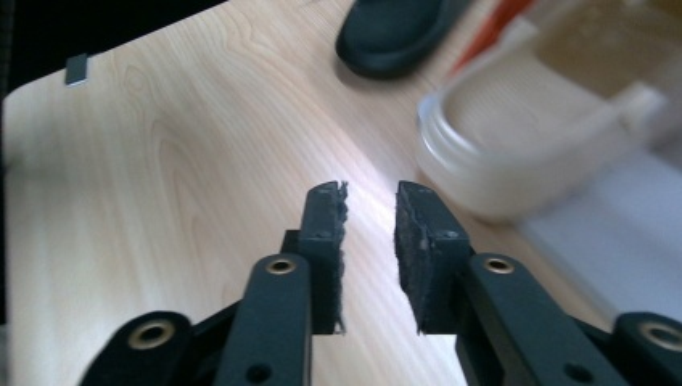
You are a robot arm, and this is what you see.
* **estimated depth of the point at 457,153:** 19.7 cm.
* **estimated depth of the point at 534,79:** 26.6 cm.
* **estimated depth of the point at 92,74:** 35.6 cm.
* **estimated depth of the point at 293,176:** 25.5 cm.
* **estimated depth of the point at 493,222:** 21.7 cm.
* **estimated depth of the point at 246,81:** 32.0 cm.
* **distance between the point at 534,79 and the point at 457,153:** 12.6 cm.
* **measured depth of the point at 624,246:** 19.2 cm.
